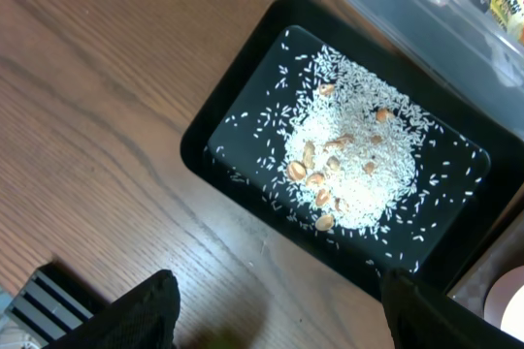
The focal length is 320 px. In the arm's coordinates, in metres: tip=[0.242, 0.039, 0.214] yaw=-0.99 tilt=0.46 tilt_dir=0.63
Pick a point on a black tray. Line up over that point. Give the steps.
Black tray: pixel (447, 251)
Spot straight below the gripper: (281, 209)
Error right in the picture ≈ 0.159 m
Error up in the picture ≈ -0.038 m
Picture right, in the arm's axes = (cos(yaw), sin(yaw)) = (cos(-0.99), sin(-0.99)) = (0.549, -0.836)
Picture up, in the arm's axes = (-sin(yaw), cos(yaw)) = (0.836, 0.549)
Move = error right · picture right + error up · picture up = 0.159 · (0.549, -0.836) + (-0.038) · (0.836, 0.549) = (0.056, -0.154) m
Target = tip + move = (0.242, 0.039) + (0.056, -0.154) = (0.298, -0.115) m
Distance to move = √(0.056² + (-0.154)²) = 0.164 m
Lined up before the move (within 0.02 m)? 0.164 ≥ 0.02, so no
